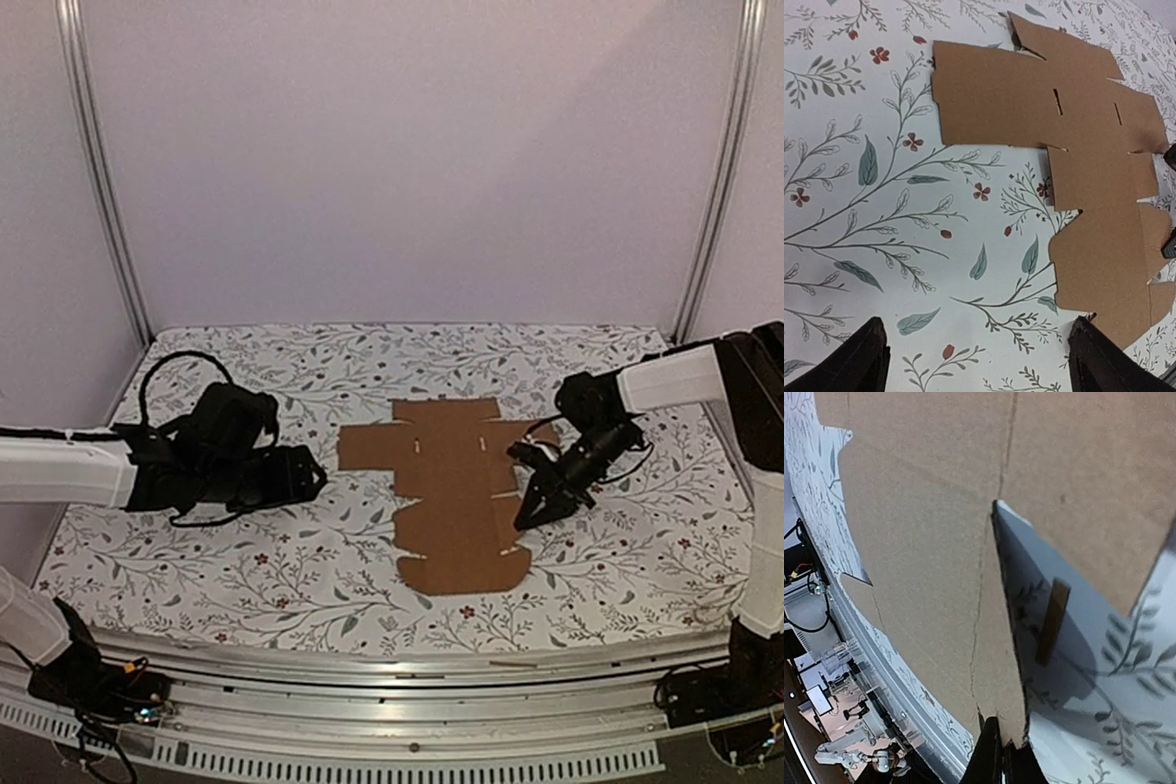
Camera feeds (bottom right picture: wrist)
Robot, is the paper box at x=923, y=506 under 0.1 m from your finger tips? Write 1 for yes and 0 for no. 1
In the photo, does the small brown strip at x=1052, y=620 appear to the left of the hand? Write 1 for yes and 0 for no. 0
